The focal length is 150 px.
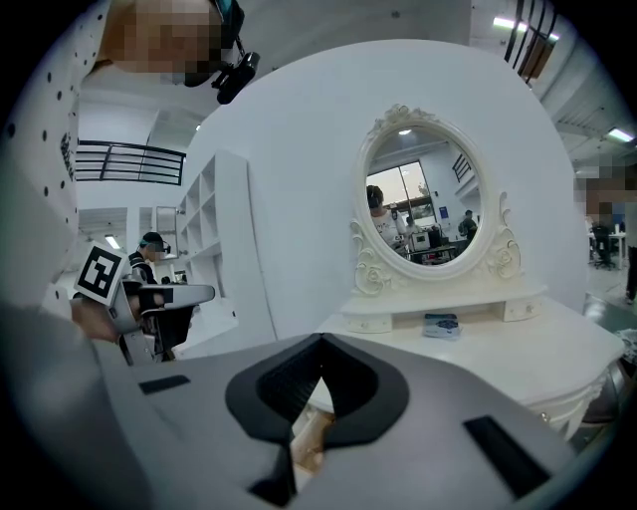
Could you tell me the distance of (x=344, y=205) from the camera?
65.5 centimetres

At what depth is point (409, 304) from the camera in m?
0.445

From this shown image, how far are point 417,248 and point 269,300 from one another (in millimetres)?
926

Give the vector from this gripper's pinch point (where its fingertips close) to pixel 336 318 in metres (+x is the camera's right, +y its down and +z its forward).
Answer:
(0.087, 0.230, 0.569)

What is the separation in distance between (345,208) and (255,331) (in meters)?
0.904

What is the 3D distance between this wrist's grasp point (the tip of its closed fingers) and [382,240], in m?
0.518

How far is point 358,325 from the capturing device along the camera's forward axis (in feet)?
1.637

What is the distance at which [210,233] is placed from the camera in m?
0.957

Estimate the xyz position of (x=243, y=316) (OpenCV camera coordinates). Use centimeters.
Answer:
(-46.6, 35.5, 82.5)

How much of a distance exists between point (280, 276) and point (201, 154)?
2.193 m

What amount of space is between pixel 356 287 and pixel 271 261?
572mm

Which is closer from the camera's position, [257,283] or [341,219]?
[341,219]

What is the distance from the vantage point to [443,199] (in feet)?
1.509

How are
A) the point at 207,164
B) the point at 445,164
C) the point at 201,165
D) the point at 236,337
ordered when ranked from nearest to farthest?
the point at 445,164
the point at 236,337
the point at 207,164
the point at 201,165

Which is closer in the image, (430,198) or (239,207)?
(430,198)

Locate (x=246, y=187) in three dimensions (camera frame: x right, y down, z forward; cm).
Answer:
(-53.1, -50.7, 96.5)

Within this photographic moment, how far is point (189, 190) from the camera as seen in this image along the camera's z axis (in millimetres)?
1081

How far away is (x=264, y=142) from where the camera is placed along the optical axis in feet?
2.895

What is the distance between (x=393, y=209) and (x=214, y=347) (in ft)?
3.568

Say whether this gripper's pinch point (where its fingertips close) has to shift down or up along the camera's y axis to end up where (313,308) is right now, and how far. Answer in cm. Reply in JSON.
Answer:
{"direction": "down", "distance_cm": 22.5}

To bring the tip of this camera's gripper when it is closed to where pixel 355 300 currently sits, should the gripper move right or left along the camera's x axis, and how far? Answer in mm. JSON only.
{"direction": "right", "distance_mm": 156}

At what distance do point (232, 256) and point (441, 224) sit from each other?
1.055 m

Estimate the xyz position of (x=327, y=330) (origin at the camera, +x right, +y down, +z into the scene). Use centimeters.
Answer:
(3.3, 29.5, 57.9)

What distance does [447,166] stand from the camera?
42.9cm

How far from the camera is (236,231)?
87.1cm

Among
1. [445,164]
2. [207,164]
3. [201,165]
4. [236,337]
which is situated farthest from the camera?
[201,165]
